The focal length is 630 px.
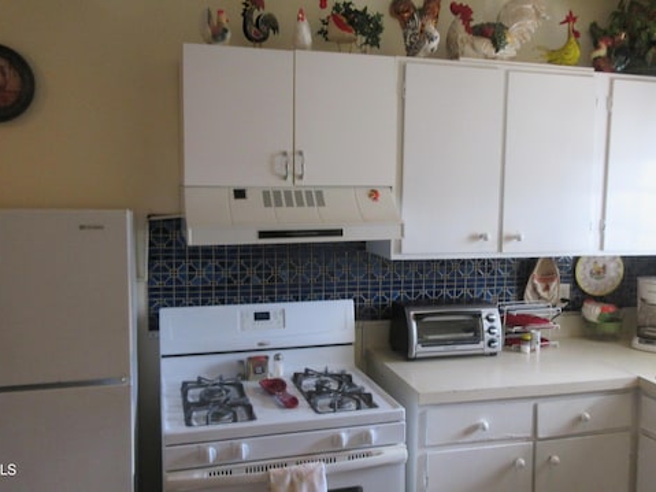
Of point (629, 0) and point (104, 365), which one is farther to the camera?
point (629, 0)

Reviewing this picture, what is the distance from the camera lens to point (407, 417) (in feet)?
7.76

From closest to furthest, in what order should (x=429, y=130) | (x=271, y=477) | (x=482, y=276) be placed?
(x=271, y=477) → (x=429, y=130) → (x=482, y=276)

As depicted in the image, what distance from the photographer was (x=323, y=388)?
2419 mm

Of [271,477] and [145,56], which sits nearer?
[271,477]

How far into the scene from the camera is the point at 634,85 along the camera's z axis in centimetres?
270

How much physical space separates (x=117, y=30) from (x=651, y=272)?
2773 millimetres

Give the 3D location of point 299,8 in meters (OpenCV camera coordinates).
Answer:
(-0.12, -1.00, 2.68)

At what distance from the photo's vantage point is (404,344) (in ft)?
8.76

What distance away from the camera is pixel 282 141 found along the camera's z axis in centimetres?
237

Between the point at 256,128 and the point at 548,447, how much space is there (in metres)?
1.66

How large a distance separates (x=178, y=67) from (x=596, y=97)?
1769 mm

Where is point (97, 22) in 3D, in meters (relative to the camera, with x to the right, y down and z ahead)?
(-0.90, -0.88, 2.52)

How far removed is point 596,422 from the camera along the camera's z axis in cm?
244

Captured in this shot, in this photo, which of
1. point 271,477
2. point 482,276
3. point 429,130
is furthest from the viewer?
point 482,276

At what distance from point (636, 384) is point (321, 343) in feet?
4.25

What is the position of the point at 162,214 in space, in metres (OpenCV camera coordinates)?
(-0.68, -0.13, 2.63)

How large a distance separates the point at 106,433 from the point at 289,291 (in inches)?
37.7

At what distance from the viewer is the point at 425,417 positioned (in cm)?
229

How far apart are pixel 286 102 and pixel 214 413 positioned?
115cm

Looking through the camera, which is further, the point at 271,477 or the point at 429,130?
the point at 429,130

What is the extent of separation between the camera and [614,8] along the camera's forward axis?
2972 mm

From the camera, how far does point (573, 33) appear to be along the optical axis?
271 cm
